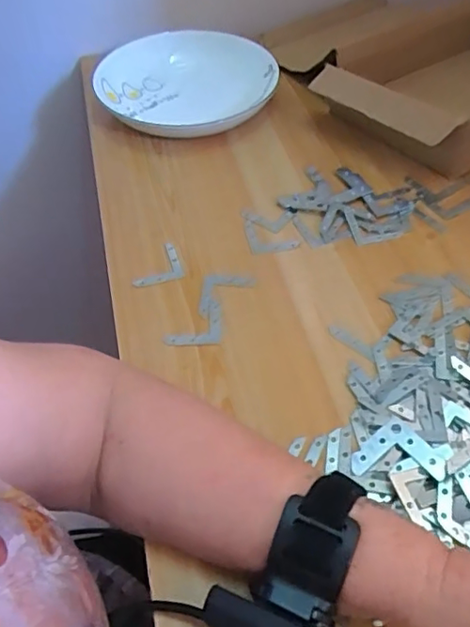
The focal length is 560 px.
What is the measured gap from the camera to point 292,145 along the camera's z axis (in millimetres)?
580

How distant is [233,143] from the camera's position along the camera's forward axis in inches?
23.15

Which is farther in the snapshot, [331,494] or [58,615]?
[331,494]

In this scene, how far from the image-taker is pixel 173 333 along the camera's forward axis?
0.42 m

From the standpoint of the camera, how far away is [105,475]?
11.68 inches

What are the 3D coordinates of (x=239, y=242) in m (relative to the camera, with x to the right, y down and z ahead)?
(0.004, -0.063, 0.488)

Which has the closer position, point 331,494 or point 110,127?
point 331,494

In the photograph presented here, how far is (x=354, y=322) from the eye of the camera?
1.389ft

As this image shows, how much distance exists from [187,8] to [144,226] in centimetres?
39.2

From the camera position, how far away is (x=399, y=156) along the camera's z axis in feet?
1.77

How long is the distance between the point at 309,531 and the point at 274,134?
0.45 m

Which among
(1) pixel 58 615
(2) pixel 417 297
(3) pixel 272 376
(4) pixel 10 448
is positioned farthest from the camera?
(2) pixel 417 297

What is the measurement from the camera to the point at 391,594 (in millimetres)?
246

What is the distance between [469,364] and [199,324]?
0.642ft

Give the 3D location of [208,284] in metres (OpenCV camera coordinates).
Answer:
(-0.022, -0.024, 0.452)

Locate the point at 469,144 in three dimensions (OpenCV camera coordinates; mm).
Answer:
(220, -159, 522)

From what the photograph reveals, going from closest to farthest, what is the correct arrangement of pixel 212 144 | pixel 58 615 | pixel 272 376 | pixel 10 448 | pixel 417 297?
1. pixel 58 615
2. pixel 10 448
3. pixel 272 376
4. pixel 417 297
5. pixel 212 144

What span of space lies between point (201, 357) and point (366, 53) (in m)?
0.42

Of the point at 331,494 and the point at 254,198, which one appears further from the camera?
the point at 254,198

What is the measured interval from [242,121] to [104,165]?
173 millimetres

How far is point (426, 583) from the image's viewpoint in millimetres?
243

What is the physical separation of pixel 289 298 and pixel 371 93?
249 millimetres

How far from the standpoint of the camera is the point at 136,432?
295 millimetres
